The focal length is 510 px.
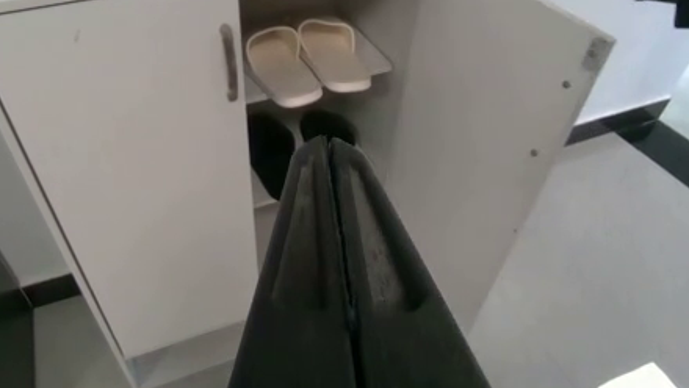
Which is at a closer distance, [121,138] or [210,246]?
[121,138]

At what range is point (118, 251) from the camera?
61.8 centimetres

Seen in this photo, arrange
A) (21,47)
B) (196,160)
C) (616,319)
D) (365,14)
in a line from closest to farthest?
(21,47), (196,160), (365,14), (616,319)

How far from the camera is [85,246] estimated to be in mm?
587

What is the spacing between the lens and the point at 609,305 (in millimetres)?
1113

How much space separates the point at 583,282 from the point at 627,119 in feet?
2.536

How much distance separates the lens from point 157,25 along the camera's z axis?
451 mm

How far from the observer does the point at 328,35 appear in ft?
2.351

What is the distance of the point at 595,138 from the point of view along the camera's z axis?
4.771ft

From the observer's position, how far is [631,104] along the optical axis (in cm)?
164.7

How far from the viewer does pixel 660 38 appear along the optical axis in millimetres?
1457

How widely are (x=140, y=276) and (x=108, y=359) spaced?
1.140 ft

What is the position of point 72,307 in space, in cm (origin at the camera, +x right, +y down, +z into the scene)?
(-54.4, 22.8, 96.4)

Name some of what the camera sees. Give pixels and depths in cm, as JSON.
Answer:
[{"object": "cabinet", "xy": [101, 124], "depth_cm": 48.9}]

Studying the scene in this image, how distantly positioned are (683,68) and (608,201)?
25.71 inches

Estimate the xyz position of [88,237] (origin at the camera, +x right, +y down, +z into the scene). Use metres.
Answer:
(-0.309, 0.052, 0.580)

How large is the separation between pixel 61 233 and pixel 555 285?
0.960 m

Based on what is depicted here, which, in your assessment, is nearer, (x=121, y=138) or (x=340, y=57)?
(x=121, y=138)
